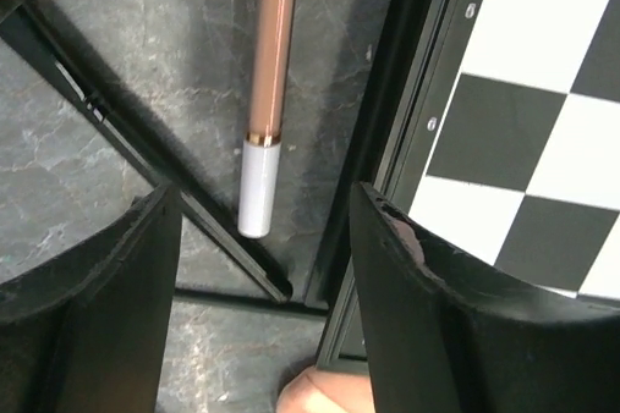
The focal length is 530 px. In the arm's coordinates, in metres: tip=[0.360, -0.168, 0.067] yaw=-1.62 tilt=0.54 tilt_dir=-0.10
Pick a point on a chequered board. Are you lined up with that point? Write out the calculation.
Chequered board: pixel (602, 180)
Going straight down, the gripper lands at: (260, 141)
Offset right in the image ≈ 0.111 m
Offset up in the image ≈ -0.007 m
Image right, in the arm's axes = (cos(yaw), sin(yaw)) = (cos(-1.62), sin(-1.62)) = (-0.049, -0.999)
Image up, in the arm's axes = (-sin(yaw), cos(yaw)) = (0.999, -0.049)
Move = offset right * image right + offset up * image up = 0.111 * (-0.049, -0.999) + (-0.007) * (0.999, -0.049) = (-0.012, -0.111) m
Goal = tip + move = (0.360, -0.168) + (-0.012, -0.111) = (0.348, -0.279) m
Distance to move = sqrt((-0.012)^2 + (-0.111)^2) = 0.112 m
Lined up (within 0.02 m)? 0.112 >= 0.02, so no
